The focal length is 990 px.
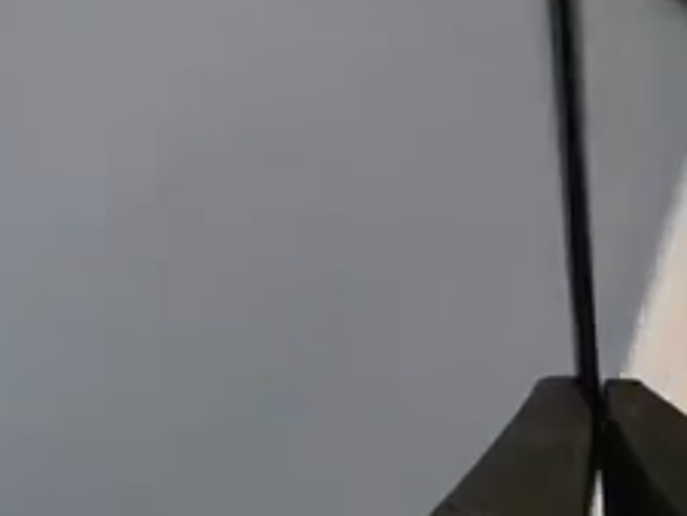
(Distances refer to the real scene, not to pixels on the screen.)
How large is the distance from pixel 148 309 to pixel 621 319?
15.7 cm

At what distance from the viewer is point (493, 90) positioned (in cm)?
35.4

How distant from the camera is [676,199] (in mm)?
359

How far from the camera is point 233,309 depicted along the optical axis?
0.30 m

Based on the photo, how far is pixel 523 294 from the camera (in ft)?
1.08

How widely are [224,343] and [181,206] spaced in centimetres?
4.5

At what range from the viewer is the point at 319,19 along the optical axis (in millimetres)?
346

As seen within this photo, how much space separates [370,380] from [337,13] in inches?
5.11

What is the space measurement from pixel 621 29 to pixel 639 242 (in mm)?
91

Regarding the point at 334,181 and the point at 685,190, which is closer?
the point at 334,181

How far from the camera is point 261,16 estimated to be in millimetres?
341

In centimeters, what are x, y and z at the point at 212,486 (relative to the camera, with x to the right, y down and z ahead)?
(-3.5, 6.4, 28.6)

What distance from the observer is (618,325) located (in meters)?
0.34

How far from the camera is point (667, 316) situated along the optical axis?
0.33 metres

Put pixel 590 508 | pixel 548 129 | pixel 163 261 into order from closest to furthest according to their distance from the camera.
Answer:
pixel 590 508 < pixel 163 261 < pixel 548 129

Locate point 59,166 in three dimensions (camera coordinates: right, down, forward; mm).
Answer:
(-81, -27, 307)

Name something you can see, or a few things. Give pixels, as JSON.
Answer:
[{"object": "thin dark strip", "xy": [572, 151]}]

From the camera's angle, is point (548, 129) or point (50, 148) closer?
point (50, 148)
